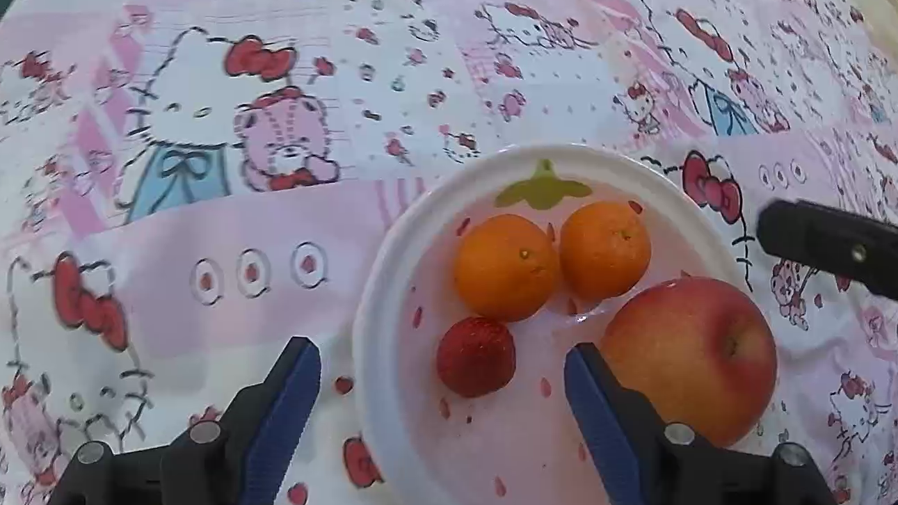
the red apple at [691, 344] or the red strawberry at [474, 360] farther away:
the red strawberry
the red strawberry at [474, 360] real width:
1.2 inches
the red apple at [691, 344] ↔ the red strawberry at [474, 360] distance:
3.2 inches
